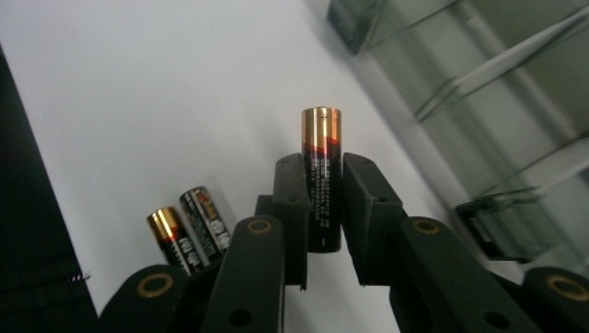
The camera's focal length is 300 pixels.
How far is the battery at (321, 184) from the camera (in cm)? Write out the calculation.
Actual size ≈ 4.4 cm
Edge pixels: (321, 107), (321, 251)
Size in the image = 251 - 107 = 144 px
Depth = focal length * actual size / size in the image = 300 * 4.4 / 144 = 9.2 cm
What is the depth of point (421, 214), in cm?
14.7
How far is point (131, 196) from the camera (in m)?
0.155
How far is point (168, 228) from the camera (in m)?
0.140
